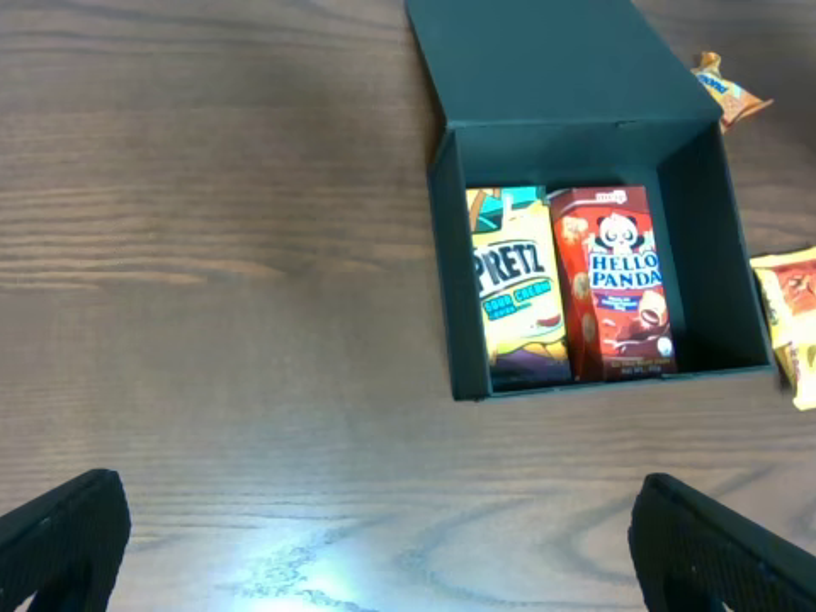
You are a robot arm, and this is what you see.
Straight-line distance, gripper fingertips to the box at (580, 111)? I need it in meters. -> 0.363 m.
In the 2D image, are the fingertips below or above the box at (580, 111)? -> Below.
